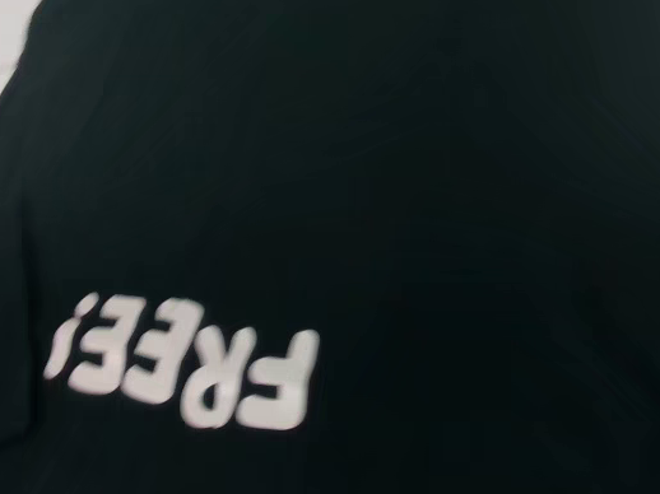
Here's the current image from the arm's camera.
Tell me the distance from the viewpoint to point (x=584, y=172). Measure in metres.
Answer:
About 0.319 m.
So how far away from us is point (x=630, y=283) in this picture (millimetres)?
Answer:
It's roughly 289 mm from the lens.
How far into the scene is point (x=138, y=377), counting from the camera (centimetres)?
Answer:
Maybe 39.7 cm.
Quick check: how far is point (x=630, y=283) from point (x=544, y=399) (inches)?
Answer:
I'd say 2.1 in.
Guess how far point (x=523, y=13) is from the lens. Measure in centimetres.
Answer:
37.3 cm or so.
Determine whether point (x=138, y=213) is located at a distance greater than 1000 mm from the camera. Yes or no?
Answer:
No.
